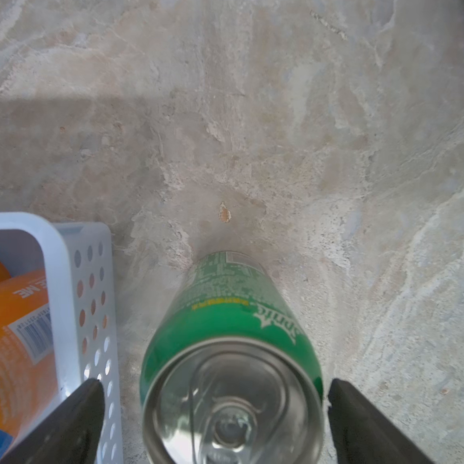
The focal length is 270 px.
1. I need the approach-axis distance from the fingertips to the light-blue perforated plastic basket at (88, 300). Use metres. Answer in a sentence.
Along the tool axis, the light-blue perforated plastic basket sits beyond the tool tip by 0.046 m.
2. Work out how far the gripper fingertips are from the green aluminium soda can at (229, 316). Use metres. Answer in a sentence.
From the end effector fingertips to the green aluminium soda can it is 0.029 m.
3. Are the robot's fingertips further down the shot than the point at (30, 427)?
No.
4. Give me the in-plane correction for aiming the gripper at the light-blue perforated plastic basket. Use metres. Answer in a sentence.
The lateral and vertical move bringing the gripper in line with the light-blue perforated plastic basket is 0.065 m to the left and 0.001 m up.
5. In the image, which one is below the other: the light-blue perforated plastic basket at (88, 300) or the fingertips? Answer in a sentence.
In the image, the fingertips are below the light-blue perforated plastic basket at (88, 300).
